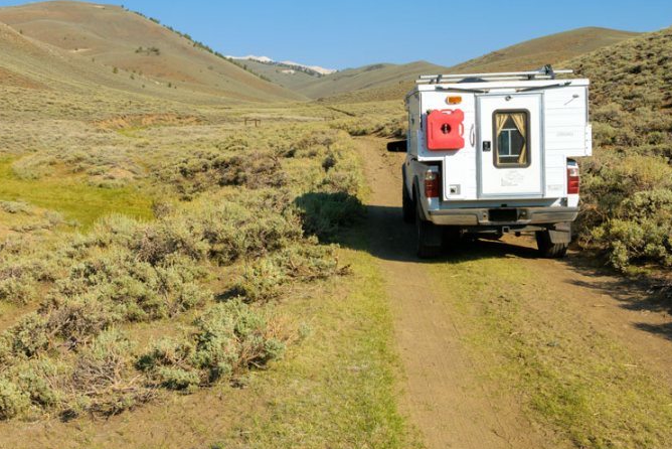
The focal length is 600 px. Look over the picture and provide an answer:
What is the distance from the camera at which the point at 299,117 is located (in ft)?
205

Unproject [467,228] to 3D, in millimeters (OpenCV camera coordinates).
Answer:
(2149, 58, 9729)

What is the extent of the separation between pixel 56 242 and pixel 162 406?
10502mm

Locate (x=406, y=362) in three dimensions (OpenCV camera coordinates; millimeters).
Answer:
(737, 1433, 6172)

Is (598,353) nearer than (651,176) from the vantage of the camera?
Yes

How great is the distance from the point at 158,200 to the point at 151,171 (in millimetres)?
5301

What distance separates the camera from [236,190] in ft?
63.6

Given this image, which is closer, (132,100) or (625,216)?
(625,216)

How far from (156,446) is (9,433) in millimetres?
1587

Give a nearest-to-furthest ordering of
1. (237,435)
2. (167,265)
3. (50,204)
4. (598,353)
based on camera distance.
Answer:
(237,435), (598,353), (167,265), (50,204)

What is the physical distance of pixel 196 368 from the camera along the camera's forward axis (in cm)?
610

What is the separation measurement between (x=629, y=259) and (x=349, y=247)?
15.3ft

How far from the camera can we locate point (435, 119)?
913cm

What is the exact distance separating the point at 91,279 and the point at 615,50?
39.2 metres

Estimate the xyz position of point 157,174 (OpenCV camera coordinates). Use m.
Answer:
(-7.68, -2.14, 26.13)

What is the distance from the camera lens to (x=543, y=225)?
948 centimetres

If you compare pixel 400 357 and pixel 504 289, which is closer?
pixel 400 357

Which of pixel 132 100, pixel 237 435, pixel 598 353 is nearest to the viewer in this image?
pixel 237 435

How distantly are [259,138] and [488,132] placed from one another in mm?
24280

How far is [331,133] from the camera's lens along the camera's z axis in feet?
98.6

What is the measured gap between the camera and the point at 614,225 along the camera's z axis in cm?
982

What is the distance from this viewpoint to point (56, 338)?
26.6ft

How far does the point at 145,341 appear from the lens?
753 cm
